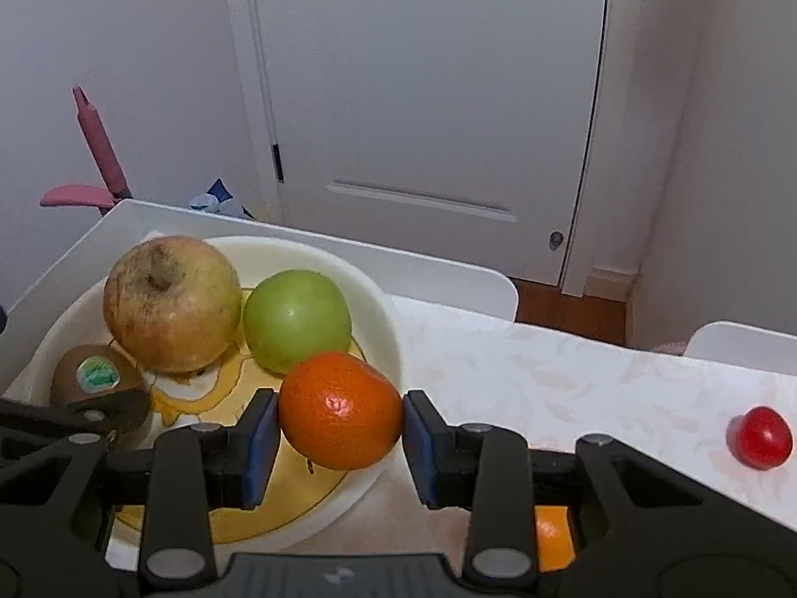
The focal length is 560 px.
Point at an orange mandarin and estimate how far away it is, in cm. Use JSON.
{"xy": [341, 410], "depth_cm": 12.8}
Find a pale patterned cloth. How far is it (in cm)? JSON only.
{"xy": [590, 380], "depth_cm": 26.8}
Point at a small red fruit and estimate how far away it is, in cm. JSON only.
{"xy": [763, 437], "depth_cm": 20.6}
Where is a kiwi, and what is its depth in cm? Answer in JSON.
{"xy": [92, 374], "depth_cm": 24.6}
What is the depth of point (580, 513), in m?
0.08
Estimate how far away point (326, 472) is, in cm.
24.1
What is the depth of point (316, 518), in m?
0.20
